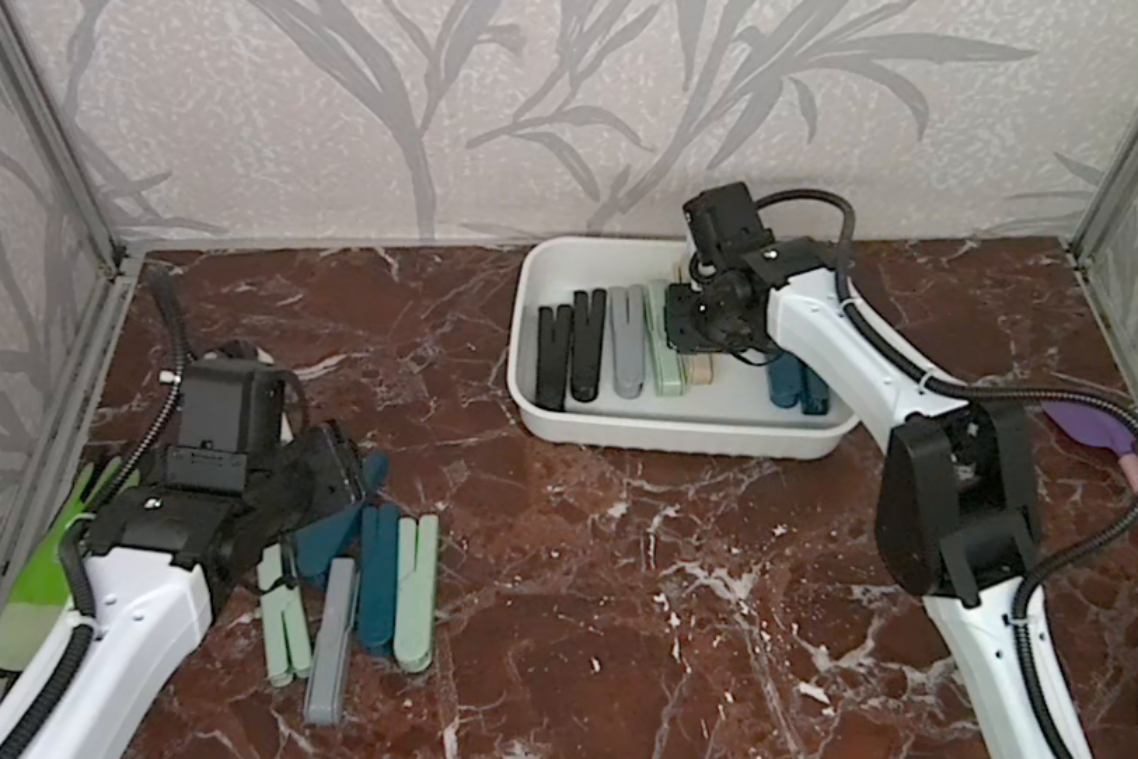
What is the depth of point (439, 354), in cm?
113.1
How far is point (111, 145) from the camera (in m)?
1.15
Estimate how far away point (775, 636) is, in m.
0.93
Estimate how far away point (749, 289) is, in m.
0.84
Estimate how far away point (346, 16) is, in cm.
103.9
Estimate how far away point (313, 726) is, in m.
0.87
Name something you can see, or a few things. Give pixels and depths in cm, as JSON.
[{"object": "mint pruning pliers diagonal", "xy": [662, 369], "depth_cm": 107.6}, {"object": "grey-blue pruning pliers", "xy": [628, 310], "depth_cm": 113.7}, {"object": "grey pruning pliers", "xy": [325, 690], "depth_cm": 86.5}, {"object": "white rectangular storage box", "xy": [593, 362], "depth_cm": 109.3}, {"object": "green gardening glove", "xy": [38, 610], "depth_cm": 92.8}, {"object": "open teal pruning pliers", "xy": [372, 529], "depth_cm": 96.8}]
